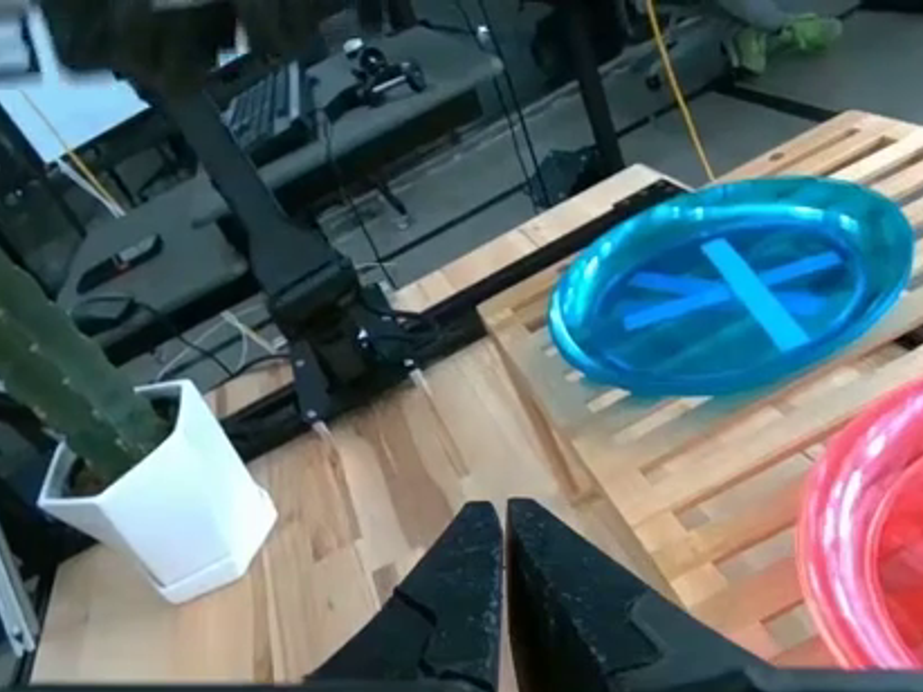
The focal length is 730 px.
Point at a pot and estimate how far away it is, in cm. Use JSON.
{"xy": [158, 506], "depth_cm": 54.7}
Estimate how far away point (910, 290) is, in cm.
30.3
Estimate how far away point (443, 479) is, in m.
0.601
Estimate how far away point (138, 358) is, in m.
1.025
